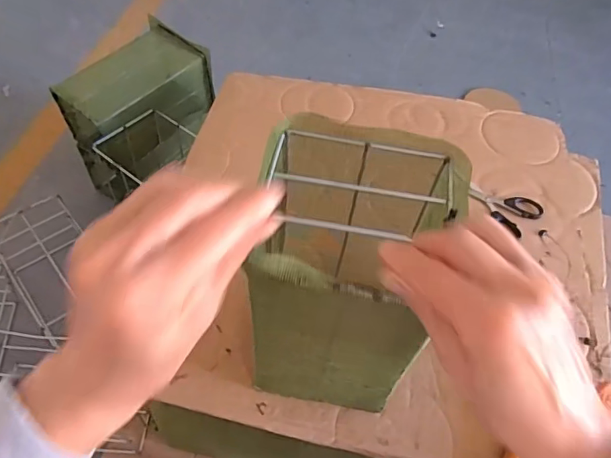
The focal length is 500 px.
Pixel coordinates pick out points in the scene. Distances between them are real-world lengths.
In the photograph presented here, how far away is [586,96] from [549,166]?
859 mm

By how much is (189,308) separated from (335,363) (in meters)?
0.247

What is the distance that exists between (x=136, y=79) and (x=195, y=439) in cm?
68.5

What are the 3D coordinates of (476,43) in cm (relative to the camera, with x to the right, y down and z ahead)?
(53.1, -57.5, 155.5)

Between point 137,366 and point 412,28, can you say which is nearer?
point 137,366

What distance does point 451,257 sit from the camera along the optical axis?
25.1cm

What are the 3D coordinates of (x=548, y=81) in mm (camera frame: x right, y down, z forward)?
(711, -431, 1471)

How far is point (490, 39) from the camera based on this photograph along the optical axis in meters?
1.577

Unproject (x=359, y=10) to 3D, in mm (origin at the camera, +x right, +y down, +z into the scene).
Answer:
(182, -731, 1682)

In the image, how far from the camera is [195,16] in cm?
151.2

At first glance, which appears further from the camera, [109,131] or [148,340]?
[109,131]

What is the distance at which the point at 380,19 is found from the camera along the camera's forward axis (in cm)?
164.8

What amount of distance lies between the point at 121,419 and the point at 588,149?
1.390m

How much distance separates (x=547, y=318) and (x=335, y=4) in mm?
1670

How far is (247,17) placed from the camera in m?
1.549

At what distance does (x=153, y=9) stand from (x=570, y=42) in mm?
1313

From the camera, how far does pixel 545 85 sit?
4.779 feet

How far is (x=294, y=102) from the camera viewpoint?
808 millimetres

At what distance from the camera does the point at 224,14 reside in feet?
5.063

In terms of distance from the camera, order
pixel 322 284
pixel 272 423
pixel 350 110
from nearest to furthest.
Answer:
1. pixel 322 284
2. pixel 272 423
3. pixel 350 110

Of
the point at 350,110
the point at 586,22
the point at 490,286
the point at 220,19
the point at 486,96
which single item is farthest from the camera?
the point at 586,22

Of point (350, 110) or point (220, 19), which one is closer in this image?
point (350, 110)

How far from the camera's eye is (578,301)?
615 mm
